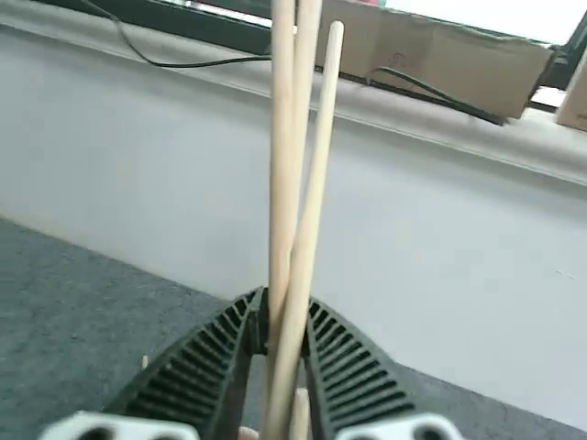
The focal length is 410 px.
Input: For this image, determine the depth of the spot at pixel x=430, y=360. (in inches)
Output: 17.1
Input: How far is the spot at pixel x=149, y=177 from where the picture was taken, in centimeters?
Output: 46.6
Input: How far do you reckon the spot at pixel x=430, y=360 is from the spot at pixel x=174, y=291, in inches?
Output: 11.8
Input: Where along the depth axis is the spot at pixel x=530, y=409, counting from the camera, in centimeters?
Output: 41.9
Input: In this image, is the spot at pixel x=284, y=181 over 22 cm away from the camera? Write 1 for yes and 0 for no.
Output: 0
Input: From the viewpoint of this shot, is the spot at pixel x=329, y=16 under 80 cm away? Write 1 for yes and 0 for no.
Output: 1
